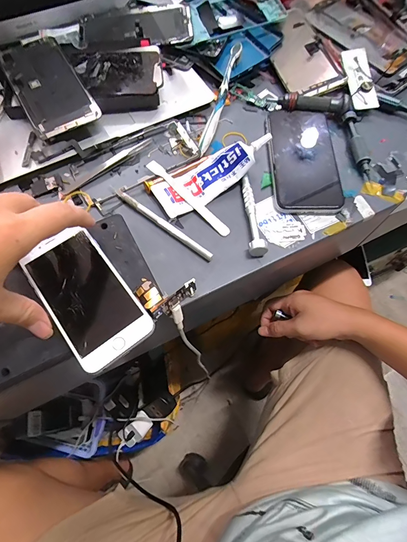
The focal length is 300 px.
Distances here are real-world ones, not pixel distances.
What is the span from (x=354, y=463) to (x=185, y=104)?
0.53 metres

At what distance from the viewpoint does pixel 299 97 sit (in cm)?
37.7

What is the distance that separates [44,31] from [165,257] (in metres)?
0.38

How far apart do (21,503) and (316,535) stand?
14.32 inches

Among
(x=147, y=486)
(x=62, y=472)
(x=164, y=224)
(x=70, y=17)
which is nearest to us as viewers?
(x=164, y=224)

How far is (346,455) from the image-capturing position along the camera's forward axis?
422 millimetres

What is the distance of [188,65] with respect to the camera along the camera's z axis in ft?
1.34

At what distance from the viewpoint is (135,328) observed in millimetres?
254

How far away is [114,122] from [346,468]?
0.54 m

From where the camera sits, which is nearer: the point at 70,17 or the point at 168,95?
the point at 168,95

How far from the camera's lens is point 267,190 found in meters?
0.35

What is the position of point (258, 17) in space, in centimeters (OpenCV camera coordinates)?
(8.0, -37.0, 44.3)

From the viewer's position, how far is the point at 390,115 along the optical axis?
0.40m

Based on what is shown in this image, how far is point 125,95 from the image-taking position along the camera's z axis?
356 millimetres

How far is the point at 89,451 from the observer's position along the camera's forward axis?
2.127 ft

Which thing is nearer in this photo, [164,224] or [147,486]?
[164,224]

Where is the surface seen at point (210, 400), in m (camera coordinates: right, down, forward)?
(0.020, 0.392, 0.927)

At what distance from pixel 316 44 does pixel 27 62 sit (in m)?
0.38

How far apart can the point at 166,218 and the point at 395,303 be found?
1040mm

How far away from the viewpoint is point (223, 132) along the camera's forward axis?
0.38 metres

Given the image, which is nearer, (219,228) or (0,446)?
(219,228)

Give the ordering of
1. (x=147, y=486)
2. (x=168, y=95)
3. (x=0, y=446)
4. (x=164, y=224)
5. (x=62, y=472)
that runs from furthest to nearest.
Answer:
(x=147, y=486) → (x=0, y=446) → (x=62, y=472) → (x=168, y=95) → (x=164, y=224)

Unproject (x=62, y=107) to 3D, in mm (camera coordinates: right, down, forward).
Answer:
(-160, -186, 346)
